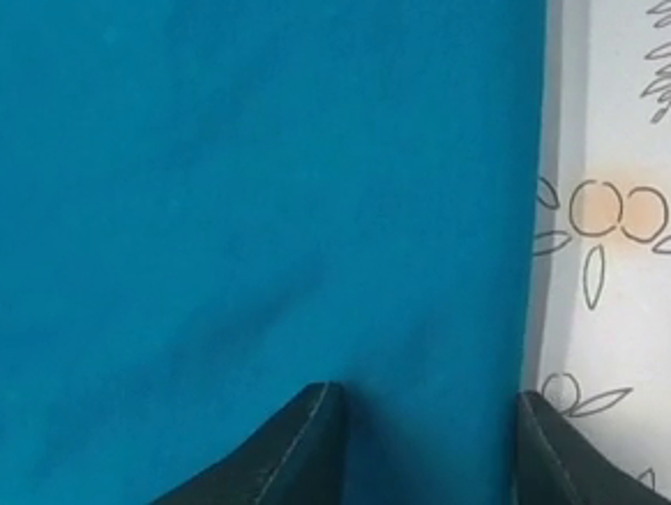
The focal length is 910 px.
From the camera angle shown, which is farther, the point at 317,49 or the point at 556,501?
the point at 317,49

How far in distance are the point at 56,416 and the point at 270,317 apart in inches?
1.79

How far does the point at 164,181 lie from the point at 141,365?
0.109ft

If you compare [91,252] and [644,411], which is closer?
[644,411]

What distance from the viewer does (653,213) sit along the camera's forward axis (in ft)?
0.475

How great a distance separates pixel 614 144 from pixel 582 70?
0.55 inches

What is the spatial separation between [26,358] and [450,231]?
3.29 inches

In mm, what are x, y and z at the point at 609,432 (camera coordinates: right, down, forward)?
(45, 30, 144)

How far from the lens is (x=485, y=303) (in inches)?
5.81

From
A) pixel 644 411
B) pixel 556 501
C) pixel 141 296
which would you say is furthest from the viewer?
pixel 141 296

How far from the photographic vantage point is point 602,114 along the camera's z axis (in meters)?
0.150

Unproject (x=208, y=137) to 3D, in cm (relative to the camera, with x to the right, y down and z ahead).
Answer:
(-2.2, -2.0, 16.3)

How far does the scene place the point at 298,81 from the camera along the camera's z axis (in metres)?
0.158

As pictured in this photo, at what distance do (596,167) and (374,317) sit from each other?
1.77 inches

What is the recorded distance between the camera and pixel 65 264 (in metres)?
0.173

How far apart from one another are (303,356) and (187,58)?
5.6cm

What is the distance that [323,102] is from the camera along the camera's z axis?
0.514ft

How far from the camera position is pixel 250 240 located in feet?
0.528

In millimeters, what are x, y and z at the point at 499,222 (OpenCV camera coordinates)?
(27, -5, 148)

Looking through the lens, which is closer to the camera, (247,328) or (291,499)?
(291,499)

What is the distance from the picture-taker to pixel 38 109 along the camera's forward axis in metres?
0.176

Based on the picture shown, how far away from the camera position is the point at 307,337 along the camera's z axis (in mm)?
157

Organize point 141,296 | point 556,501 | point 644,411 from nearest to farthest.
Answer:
point 556,501
point 644,411
point 141,296
